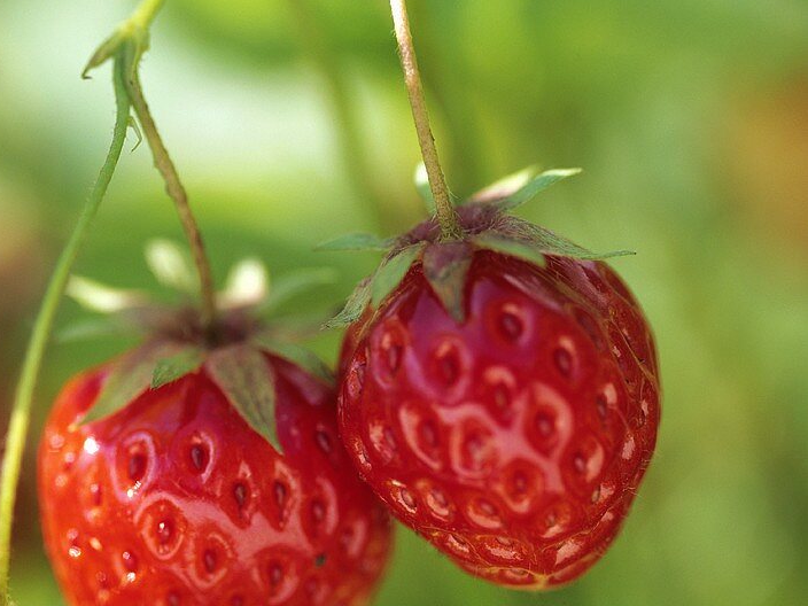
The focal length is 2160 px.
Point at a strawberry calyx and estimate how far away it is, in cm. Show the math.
Location: (457, 251)
Edges: (326, 325), (579, 171)
Span in pixels = √((579 - 326)² + (325 - 171)²) = 296 px
Actual span ≈ 2.0 cm
Distance = focal length · actual span / span in pixels = 2160 · 2.0 / 296 = 14.6 cm
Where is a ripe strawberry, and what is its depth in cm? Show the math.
Location: (502, 394)
Edges: (460, 209), (543, 583)
Span in pixels = √((543 - 460)² + (583 - 209)²) = 383 px
Actual span ≈ 2.5 cm
Distance = focal length · actual span / span in pixels = 2160 · 2.5 / 383 = 14.1 cm
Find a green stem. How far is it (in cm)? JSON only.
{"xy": [36, 362], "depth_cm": 14.8}
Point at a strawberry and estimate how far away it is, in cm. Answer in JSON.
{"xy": [209, 514], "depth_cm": 15.1}
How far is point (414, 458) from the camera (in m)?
0.14
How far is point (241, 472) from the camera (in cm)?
15.2
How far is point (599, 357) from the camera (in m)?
0.14
